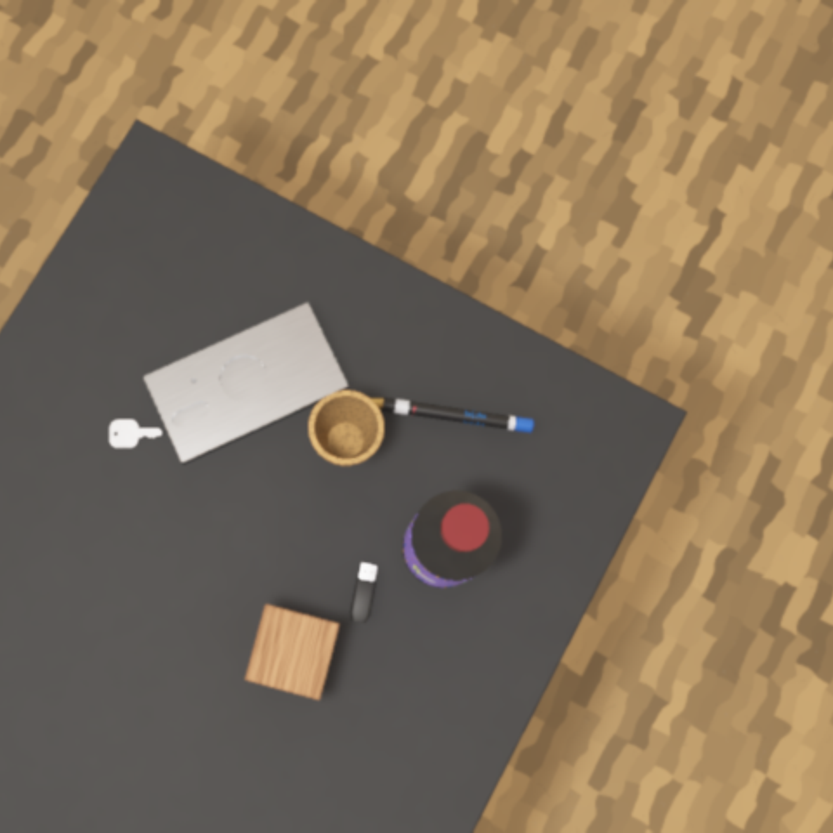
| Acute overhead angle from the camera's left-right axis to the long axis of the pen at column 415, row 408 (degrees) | 8 degrees |
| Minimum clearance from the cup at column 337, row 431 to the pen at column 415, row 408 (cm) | 1.3 cm |
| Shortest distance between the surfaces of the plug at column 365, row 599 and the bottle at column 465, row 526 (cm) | 2.2 cm |
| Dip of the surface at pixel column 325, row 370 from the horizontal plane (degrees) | 0 degrees |
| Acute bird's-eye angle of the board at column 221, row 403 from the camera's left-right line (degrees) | 26 degrees |
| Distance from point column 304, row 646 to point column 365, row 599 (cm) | 7.4 cm |
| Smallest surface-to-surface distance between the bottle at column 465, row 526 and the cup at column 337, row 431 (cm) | 5.6 cm |
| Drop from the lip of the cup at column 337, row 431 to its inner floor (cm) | 5.7 cm |
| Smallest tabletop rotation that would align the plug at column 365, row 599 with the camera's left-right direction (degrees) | 80 degrees |
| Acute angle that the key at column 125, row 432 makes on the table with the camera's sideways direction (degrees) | 2 degrees |
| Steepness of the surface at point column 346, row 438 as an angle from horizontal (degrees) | 0 degrees |
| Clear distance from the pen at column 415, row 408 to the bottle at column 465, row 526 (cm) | 7.1 cm |
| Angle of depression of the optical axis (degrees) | 78 degrees |
